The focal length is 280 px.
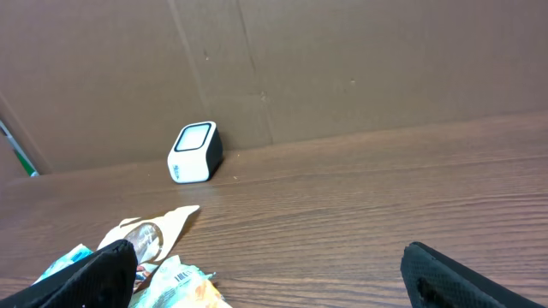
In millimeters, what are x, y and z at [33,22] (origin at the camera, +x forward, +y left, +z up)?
(656, 566, 310)

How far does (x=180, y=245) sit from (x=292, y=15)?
17.95 inches

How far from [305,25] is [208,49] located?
0.696 feet

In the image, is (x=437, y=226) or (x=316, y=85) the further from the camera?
(x=316, y=85)

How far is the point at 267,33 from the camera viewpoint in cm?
56.0

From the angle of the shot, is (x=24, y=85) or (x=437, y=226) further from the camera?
(x=24, y=85)

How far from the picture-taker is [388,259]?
300 mm

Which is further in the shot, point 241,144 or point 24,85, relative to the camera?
point 24,85

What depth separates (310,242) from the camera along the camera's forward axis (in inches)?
13.80

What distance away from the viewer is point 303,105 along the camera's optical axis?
0.615 meters

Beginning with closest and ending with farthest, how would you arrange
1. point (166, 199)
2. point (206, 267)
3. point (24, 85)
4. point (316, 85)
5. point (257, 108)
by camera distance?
point (206, 267)
point (166, 199)
point (316, 85)
point (257, 108)
point (24, 85)

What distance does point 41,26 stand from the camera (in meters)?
0.656

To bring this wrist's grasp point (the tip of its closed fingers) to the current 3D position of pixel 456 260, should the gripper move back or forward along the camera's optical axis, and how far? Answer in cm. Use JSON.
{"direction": "forward", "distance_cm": 18.6}

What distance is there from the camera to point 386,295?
0.265 metres

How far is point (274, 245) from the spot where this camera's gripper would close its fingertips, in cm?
28.1

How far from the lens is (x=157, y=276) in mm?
322

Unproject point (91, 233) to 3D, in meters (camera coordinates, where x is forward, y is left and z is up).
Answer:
(0.492, 0.322, -0.143)

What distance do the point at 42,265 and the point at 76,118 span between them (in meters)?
0.465

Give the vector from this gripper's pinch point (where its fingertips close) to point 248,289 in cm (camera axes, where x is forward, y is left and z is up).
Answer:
(21.3, 2.5, -11.7)

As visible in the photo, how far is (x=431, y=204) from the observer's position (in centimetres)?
36.3

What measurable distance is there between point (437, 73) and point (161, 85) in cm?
59.9

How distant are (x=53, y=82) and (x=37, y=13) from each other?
165 millimetres

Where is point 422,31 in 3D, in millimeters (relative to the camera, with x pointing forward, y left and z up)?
(504, -276, 223)

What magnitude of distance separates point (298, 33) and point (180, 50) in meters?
0.264

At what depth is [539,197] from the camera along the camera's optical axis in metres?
0.329

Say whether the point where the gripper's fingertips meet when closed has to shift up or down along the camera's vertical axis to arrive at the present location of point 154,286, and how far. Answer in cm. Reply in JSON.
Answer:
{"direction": "down", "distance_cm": 11.3}

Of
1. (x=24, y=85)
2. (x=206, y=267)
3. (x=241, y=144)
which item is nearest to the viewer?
(x=206, y=267)
